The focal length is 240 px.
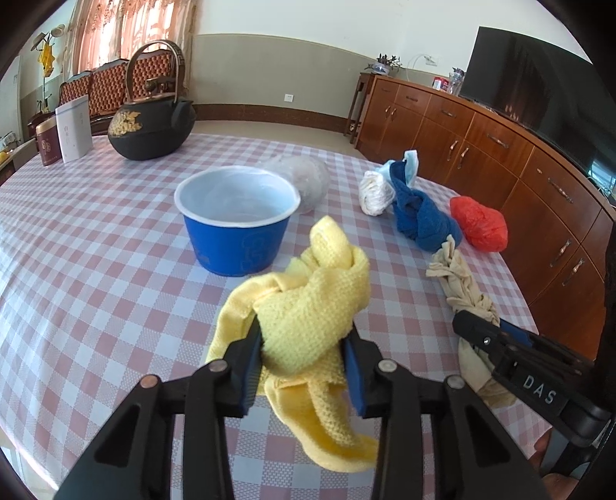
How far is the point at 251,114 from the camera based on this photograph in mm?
2063

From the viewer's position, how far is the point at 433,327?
15.9 cm

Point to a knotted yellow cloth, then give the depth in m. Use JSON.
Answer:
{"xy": [312, 304], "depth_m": 0.098}

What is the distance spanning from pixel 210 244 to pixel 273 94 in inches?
98.23

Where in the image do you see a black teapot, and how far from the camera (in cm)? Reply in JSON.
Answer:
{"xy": [150, 123], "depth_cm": 22.8}

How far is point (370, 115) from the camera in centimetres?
167.4

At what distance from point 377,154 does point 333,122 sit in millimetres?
947

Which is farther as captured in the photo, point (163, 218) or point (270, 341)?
point (163, 218)

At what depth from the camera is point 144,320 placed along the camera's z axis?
124 mm

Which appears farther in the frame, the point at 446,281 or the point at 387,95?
the point at 387,95

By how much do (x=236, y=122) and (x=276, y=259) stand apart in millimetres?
2412

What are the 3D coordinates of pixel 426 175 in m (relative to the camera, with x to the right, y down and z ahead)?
(0.735, -0.505, 1.172)

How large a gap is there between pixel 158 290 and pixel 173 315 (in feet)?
0.08

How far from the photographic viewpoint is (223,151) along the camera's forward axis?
1.061 ft

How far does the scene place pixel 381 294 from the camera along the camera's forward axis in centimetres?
17.5

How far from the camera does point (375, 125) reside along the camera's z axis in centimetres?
163.1

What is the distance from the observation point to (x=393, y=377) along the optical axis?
0.228 ft

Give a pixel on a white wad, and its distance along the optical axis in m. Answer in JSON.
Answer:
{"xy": [374, 192], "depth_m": 0.227}

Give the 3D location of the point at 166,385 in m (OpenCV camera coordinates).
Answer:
(-0.050, 0.046, 0.068)

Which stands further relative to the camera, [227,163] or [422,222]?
[227,163]
